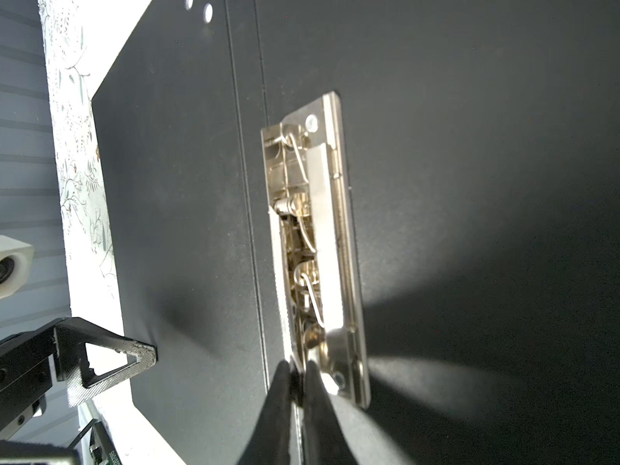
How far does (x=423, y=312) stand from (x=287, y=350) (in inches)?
2.09

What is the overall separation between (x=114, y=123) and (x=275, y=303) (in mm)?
238

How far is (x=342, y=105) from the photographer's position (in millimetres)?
86

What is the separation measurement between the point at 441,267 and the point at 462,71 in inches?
1.84

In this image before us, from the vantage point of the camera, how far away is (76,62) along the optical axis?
0.303 metres

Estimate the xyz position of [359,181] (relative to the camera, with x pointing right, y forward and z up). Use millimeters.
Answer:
(16, 85, 15)

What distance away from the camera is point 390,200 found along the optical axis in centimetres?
7.9

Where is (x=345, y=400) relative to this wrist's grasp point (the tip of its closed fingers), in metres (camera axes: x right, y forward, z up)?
(0.018, 0.000, -0.008)

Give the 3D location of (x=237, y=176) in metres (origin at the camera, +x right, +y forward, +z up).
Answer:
(-0.036, 0.125, 0.025)

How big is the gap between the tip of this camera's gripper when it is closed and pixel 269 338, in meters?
0.032

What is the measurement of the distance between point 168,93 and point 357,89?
13.9 centimetres

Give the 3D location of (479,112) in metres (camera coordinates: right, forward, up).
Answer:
(0.041, 0.064, 0.027)

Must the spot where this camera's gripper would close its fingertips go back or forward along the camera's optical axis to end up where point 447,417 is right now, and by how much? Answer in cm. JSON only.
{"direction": "back", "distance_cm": 1.8}

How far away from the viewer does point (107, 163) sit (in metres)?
0.259

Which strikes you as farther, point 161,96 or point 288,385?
point 161,96

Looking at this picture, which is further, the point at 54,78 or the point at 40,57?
the point at 40,57

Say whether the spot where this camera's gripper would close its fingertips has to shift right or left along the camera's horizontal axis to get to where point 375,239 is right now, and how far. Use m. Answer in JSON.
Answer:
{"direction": "right", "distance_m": 0.026}

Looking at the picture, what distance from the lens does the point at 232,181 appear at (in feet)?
0.420

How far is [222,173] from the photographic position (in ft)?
0.435

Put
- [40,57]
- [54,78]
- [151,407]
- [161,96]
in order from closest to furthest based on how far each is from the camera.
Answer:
1. [161,96]
2. [151,407]
3. [54,78]
4. [40,57]

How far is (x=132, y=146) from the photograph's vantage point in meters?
0.210

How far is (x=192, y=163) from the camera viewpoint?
15.1cm

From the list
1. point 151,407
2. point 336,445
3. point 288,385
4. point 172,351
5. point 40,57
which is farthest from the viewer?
point 40,57

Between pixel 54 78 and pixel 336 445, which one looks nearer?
pixel 336 445

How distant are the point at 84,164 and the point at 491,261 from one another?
1.425 feet

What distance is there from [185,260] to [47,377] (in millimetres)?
158

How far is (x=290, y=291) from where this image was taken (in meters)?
0.099
